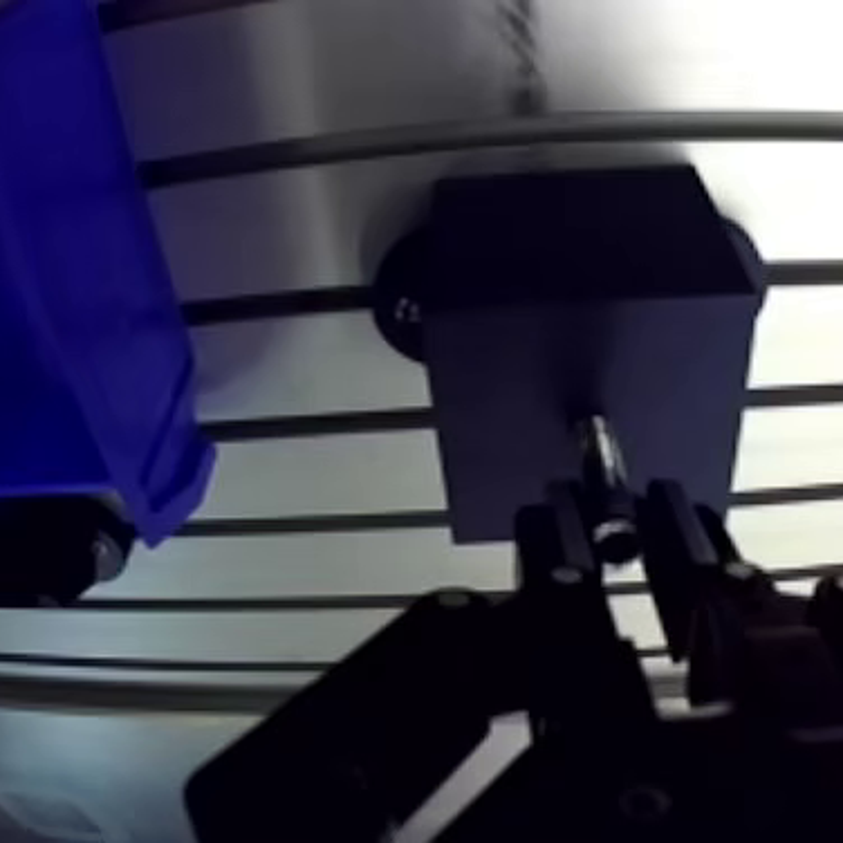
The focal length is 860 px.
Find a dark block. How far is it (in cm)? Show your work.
Location: (575, 315)
Edges: (424, 367), (756, 316)
Size in the image = √((756 − 424)² + (367 − 316)²) = 336 px
Actual size ≈ 7.5 cm
Distance = focal length × actual size ÷ size in the image = 860 × 7.5 ÷ 336 = 19.2 cm
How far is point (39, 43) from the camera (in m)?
0.17
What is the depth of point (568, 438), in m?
0.21
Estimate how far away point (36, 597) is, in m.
0.33
